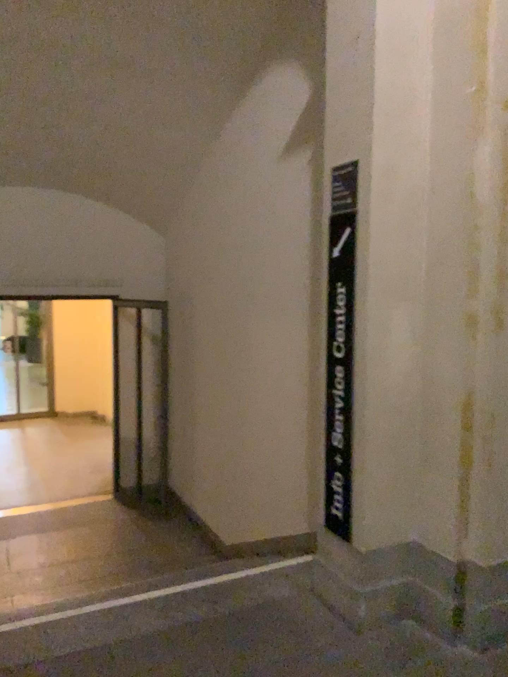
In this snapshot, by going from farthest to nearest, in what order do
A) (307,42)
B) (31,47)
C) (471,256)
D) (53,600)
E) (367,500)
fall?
(31,47) > (53,600) > (307,42) > (367,500) > (471,256)

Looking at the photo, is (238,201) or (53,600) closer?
(53,600)

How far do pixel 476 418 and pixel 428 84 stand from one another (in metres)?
1.44

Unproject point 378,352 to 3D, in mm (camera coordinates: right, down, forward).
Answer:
(537, 66, 2488)

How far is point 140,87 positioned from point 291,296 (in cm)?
216

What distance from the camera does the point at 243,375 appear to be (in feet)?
14.6

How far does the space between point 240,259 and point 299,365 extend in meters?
1.18

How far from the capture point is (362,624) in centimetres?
255

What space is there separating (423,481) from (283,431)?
145 centimetres

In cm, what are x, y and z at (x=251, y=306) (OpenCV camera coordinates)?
(-3, -22, 428)

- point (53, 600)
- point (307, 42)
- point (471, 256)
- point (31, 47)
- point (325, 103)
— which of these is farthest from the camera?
point (31, 47)

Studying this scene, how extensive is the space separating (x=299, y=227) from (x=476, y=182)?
1.46 m

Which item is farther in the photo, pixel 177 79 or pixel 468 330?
pixel 177 79

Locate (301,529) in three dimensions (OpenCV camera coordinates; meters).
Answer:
(0.30, 1.25, 3.71)

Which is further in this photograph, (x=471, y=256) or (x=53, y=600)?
(x=53, y=600)

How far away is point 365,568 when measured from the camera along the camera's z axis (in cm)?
260

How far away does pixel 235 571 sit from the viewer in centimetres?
301

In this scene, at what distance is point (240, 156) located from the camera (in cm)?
439

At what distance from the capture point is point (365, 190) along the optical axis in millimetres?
2410

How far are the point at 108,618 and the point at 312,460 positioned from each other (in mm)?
1479

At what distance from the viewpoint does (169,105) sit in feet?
15.2

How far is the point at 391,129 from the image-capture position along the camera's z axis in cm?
242

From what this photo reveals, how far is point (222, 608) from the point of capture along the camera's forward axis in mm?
2701
